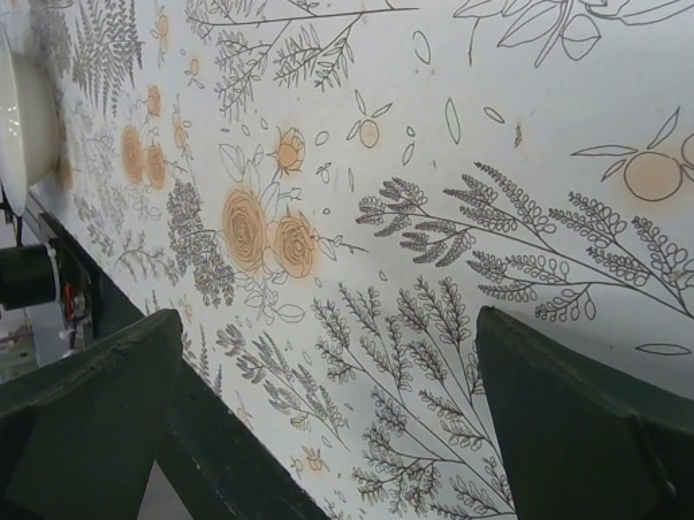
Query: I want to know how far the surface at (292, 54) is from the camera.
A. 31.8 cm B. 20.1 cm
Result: B. 20.1 cm
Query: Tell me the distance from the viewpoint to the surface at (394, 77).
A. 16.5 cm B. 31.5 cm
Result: A. 16.5 cm
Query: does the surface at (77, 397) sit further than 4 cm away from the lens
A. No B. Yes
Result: B. Yes
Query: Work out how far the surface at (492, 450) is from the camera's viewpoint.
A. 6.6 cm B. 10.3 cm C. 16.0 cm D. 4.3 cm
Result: C. 16.0 cm
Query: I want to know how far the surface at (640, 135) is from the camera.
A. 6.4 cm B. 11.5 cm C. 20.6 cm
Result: B. 11.5 cm
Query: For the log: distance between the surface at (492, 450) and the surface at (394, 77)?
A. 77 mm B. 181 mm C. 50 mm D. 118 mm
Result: D. 118 mm
